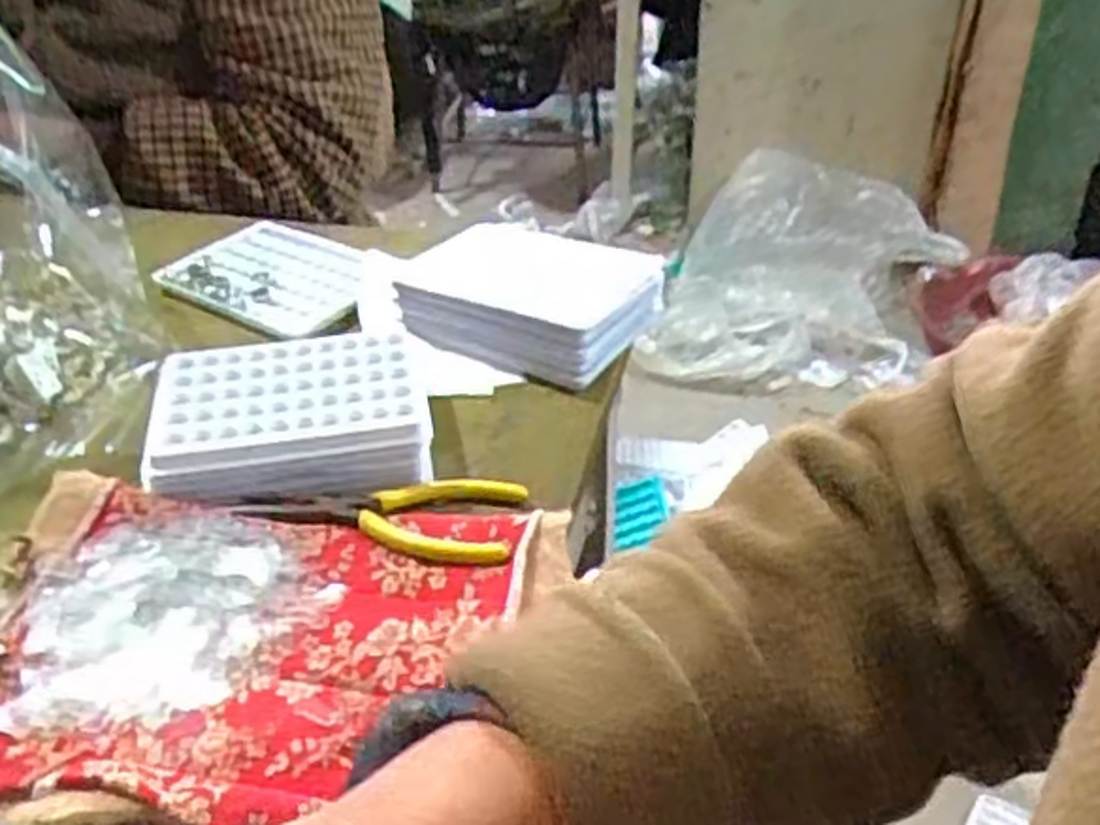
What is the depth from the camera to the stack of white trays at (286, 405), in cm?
52.2
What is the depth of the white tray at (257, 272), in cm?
67.7
